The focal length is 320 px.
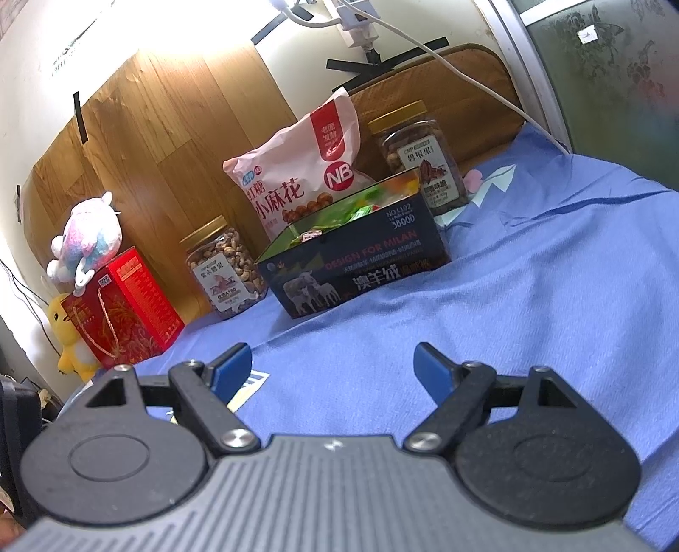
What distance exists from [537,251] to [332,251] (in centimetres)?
18.3

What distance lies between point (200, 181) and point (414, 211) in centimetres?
39.0

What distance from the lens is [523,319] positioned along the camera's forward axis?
171 millimetres

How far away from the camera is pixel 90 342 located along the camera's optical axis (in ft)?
1.530

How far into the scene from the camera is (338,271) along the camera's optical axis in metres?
0.299

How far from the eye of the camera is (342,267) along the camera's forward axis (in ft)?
0.970

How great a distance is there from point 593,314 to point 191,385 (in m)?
0.204

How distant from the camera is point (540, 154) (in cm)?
36.0

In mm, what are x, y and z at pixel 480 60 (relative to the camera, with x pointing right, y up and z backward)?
(241, 352, -392)

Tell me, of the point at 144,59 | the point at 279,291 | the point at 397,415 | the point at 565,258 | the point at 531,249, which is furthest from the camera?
the point at 144,59

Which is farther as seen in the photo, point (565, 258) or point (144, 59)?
point (144, 59)

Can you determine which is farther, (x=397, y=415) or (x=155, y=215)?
(x=155, y=215)

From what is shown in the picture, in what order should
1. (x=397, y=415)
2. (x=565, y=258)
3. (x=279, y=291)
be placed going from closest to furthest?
(x=397, y=415) → (x=565, y=258) → (x=279, y=291)

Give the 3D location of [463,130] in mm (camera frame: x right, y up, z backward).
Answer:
(207, 228, -441)

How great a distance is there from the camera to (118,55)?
14.67 inches

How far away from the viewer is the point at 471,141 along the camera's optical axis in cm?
44.9

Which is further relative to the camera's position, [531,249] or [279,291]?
[279,291]

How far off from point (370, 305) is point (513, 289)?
12.9cm

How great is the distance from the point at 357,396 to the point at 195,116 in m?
0.489

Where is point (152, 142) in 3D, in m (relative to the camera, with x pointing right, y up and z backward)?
(-0.323, 0.228, -0.451)

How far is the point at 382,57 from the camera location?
415 mm

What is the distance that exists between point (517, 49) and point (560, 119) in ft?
0.455

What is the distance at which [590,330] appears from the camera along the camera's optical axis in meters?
0.132
